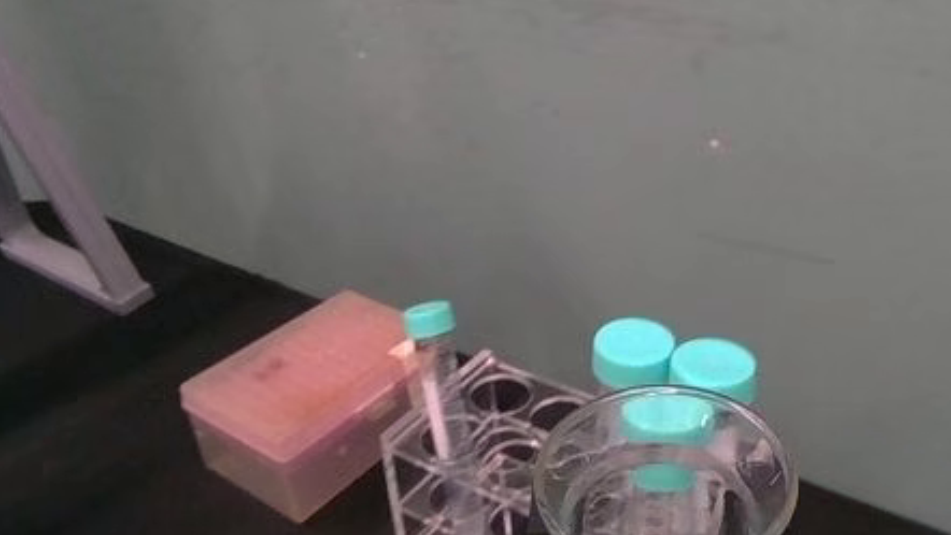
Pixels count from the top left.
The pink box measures 116 millimetres across.
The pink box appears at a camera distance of 420 millimetres.
